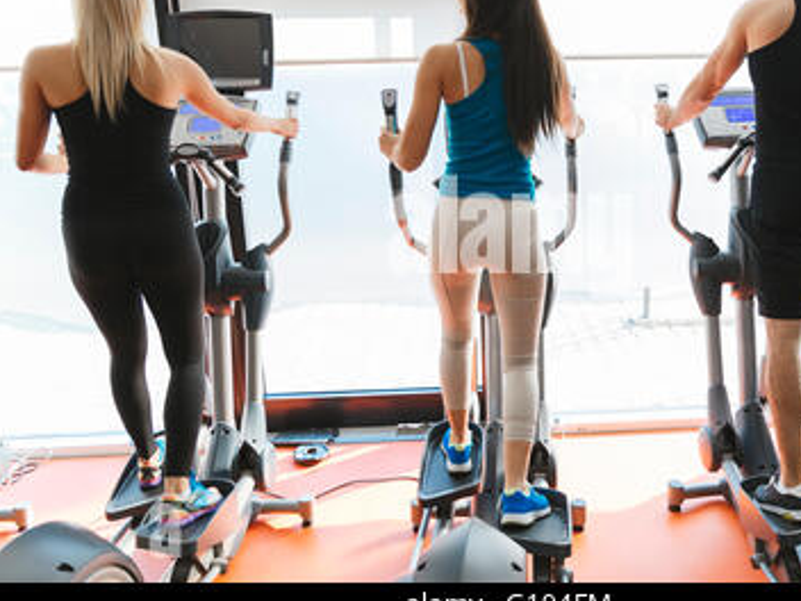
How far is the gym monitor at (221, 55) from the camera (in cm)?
260.0
